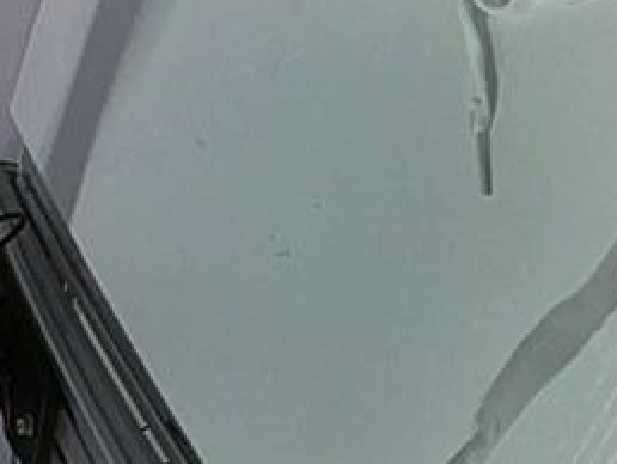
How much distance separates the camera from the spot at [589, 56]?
203 mm

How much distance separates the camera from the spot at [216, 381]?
338 mm

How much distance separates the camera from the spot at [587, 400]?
194 mm

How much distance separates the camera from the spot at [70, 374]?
448 mm

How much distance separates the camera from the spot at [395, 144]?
262 mm

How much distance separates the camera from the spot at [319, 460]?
279 mm

